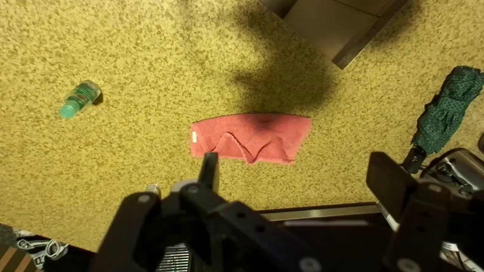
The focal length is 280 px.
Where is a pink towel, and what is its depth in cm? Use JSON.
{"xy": [254, 138], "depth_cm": 65.4}
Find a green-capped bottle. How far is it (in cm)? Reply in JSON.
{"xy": [84, 93], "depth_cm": 53.0}
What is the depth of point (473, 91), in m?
0.581
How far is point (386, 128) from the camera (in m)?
0.676
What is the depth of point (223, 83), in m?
0.579
